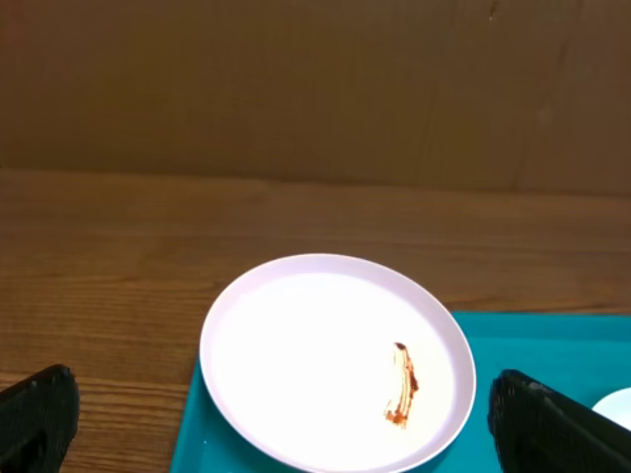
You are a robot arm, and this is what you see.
**Give the pixel coordinates of a brown cardboard wall.**
x=283, y=79

**Point to the tray.**
x=598, y=348

